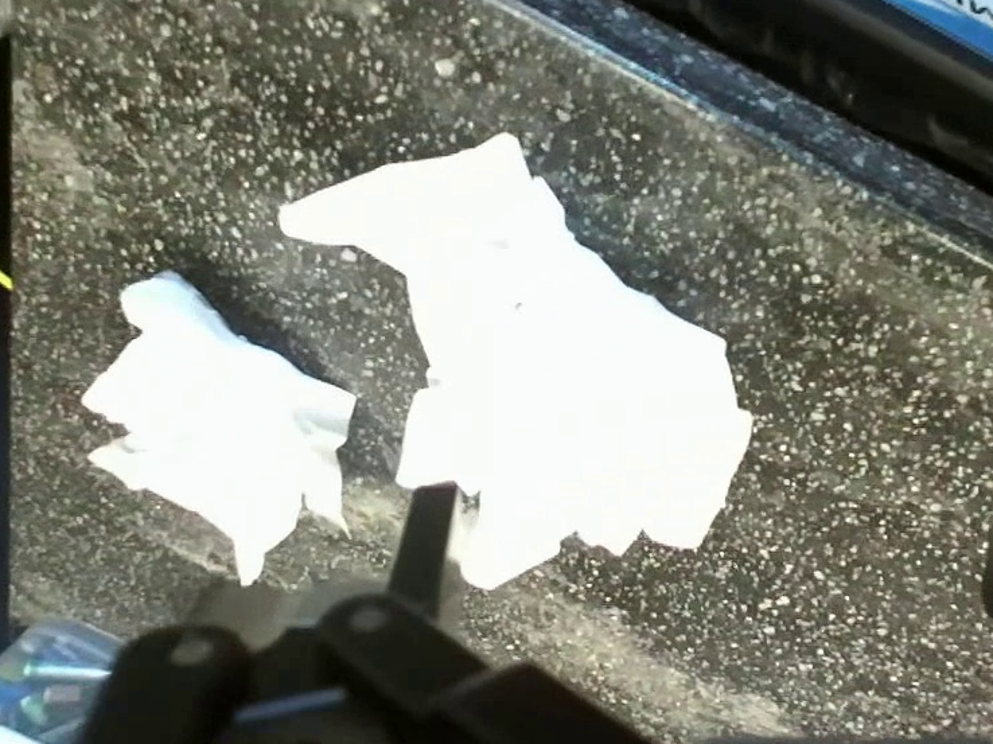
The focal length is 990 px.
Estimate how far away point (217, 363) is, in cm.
31.2
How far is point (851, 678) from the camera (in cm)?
35.1
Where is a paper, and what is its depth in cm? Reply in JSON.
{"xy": [234, 423], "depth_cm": 31.6}
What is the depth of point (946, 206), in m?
0.26
